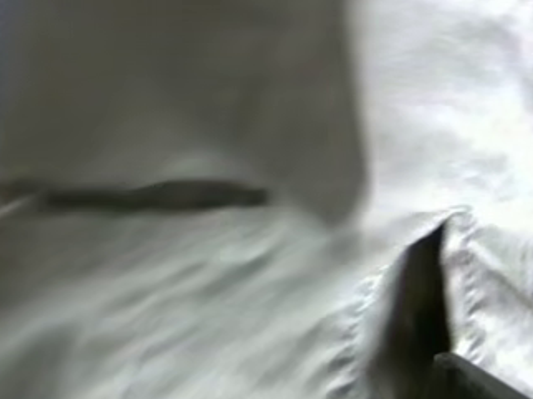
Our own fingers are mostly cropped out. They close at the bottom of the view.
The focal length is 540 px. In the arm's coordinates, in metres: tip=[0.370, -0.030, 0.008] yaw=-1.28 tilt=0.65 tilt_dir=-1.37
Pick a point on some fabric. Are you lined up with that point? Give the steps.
Fabric: at (346, 52)
Spot straight below the gripper: (161, 321)
Offset right in the picture ≈ 0.049 m
Offset up in the picture ≈ 0.047 m
Picture right, in the arm's axes = (cos(yaw), sin(yaw)) = (cos(-1.28), sin(-1.28)) = (0.287, -0.958)
Picture up, in the arm's axes = (-sin(yaw), cos(yaw)) = (0.958, 0.287)
Move = offset right × picture right + offset up × picture up = 0.049 × (0.287, -0.958) + 0.047 × (0.958, 0.287) = (0.059, -0.033) m
New position = tip + move = (0.370, -0.030) + (0.059, -0.033) = (0.429, -0.063) m
Length of the move = √(0.059² + (-0.033)²) = 0.068 m
Lined up (within 0.02 m)? 0.068 ≥ 0.02, so no
